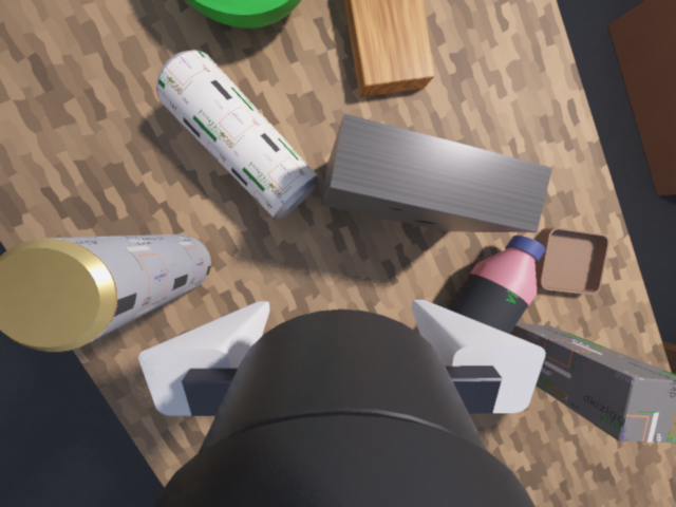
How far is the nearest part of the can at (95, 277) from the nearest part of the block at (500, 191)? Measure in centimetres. 11.5 cm
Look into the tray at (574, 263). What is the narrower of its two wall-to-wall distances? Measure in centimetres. 6.5 cm
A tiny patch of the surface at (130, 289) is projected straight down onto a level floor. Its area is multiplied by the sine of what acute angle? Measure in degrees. 0 degrees
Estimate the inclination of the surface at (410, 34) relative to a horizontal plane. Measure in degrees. 0 degrees
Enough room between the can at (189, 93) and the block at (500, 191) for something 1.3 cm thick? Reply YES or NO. NO
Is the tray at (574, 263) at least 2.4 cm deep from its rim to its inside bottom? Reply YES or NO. NO
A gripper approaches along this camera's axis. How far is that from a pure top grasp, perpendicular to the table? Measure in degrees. 9 degrees
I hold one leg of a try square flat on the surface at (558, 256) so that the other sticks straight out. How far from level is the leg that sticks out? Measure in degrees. 90 degrees
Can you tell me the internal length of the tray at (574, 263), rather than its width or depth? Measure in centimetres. 7.3 cm
